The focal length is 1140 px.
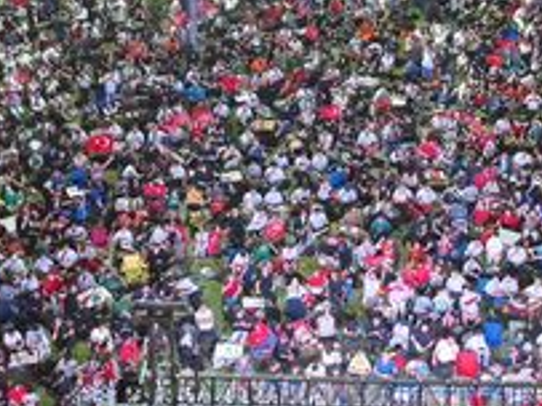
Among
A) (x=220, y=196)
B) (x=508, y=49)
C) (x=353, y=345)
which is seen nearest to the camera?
(x=353, y=345)

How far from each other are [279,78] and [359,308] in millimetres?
9678

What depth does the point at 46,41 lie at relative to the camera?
118 feet

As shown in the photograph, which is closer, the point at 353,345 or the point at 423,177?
the point at 353,345

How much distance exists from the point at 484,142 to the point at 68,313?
38.5 ft

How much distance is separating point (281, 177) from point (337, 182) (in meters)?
1.39

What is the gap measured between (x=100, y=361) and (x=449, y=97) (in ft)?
46.8

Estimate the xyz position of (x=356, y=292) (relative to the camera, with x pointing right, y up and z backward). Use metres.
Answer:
(1.97, -2.04, -26.34)

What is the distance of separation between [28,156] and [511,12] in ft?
55.4

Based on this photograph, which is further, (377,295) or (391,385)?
(377,295)

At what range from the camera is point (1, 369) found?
76.9ft

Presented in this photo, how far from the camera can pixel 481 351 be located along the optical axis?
2265 centimetres

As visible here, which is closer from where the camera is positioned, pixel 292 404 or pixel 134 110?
pixel 292 404

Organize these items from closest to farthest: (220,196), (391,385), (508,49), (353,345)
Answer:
(391,385) < (353,345) < (220,196) < (508,49)

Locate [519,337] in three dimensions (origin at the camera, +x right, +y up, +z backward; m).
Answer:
(5.13, -2.77, -23.59)

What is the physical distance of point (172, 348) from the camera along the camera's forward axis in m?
16.9

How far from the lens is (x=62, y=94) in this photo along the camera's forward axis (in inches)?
1316

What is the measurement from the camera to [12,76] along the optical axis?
3390cm

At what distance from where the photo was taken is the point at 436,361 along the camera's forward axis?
22.5m

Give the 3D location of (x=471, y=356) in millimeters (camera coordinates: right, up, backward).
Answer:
(3871, -2952, -22098)

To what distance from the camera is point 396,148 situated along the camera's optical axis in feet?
99.2

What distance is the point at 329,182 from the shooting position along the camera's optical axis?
28.4m

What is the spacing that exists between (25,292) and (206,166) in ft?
21.3
